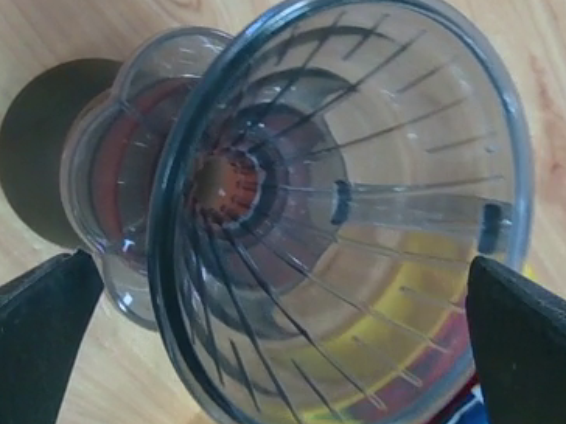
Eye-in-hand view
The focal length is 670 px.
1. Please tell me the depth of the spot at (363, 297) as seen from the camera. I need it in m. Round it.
about 0.19 m
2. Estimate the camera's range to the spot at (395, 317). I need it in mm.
about 182 mm
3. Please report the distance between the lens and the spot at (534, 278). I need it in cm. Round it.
about 52 cm
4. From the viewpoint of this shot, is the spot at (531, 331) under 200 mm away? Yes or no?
yes
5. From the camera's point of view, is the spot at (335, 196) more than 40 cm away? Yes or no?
no
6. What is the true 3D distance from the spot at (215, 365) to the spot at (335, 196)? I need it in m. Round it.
about 0.07 m
